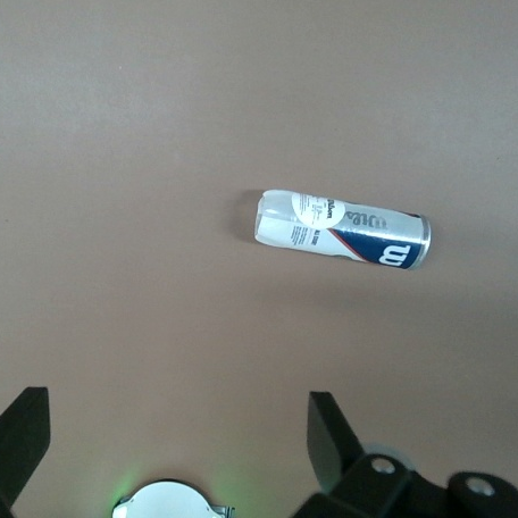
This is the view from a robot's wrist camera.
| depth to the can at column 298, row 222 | 555mm |
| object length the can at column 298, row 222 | 222mm |
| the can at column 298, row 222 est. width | 70mm |
